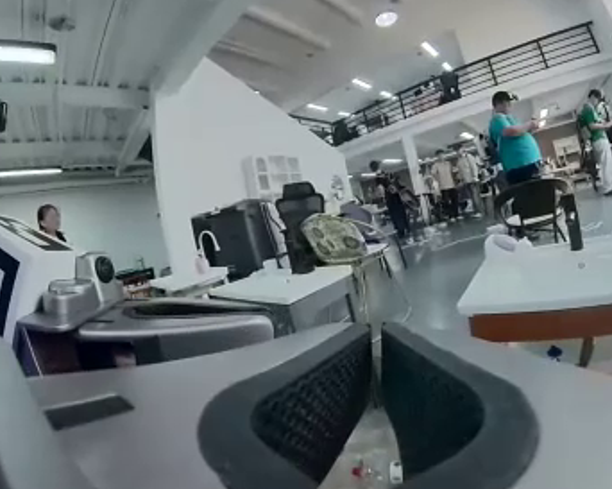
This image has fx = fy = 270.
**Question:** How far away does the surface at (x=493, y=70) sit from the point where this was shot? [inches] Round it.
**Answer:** 164 inches

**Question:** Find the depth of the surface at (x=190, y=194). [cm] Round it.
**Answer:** 307 centimetres

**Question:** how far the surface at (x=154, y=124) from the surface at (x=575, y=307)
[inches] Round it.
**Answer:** 139 inches

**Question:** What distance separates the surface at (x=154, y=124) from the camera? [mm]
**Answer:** 2742 millimetres

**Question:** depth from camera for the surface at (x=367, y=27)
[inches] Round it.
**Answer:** 210 inches

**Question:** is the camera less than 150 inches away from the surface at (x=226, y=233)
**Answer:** yes

